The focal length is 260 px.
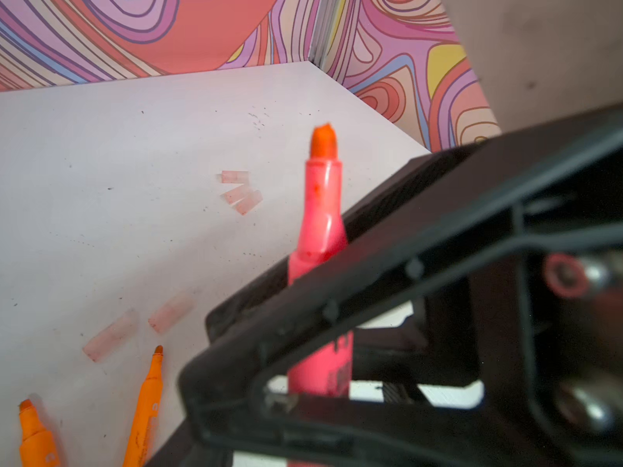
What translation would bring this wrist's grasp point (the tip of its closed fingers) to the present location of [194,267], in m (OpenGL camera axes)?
(-0.125, 0.016, -0.185)

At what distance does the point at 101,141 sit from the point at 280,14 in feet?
1.589

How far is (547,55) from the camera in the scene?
0.061 meters

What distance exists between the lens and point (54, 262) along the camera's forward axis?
247mm

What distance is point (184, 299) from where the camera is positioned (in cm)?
25.9

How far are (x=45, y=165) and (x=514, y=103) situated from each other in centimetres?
43.5

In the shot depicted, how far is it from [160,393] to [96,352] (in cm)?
6.4

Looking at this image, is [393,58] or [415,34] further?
[393,58]

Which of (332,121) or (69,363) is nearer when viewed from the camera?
(69,363)

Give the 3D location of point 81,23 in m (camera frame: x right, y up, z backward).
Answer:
(-0.347, 0.296, -0.392)

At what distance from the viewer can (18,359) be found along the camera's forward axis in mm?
201

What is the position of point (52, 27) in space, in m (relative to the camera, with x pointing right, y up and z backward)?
(-0.374, 0.278, -0.374)

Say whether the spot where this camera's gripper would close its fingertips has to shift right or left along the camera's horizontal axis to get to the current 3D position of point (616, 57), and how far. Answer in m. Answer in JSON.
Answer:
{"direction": "right", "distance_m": 0.063}

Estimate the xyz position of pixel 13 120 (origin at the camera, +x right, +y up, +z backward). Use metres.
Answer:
(-0.376, 0.133, -0.330)

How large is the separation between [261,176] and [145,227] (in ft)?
0.538

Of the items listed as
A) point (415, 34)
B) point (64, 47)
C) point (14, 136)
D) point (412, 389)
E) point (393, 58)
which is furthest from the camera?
point (393, 58)

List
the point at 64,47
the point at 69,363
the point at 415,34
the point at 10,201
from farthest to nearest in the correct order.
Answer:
the point at 415,34 → the point at 64,47 → the point at 10,201 → the point at 69,363

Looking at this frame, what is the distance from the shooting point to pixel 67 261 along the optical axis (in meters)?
0.250

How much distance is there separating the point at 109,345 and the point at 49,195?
0.181m

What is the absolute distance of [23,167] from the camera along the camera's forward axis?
0.296m

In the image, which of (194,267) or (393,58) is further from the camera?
(393,58)

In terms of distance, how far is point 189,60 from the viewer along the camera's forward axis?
0.526 metres

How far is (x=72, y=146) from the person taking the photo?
0.330 metres

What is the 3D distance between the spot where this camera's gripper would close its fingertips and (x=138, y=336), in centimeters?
20.6

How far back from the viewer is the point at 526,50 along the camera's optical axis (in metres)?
0.063

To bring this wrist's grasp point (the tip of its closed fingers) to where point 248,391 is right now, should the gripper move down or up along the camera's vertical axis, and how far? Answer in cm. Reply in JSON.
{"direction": "up", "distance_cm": 1.8}

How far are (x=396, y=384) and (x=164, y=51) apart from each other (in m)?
0.622
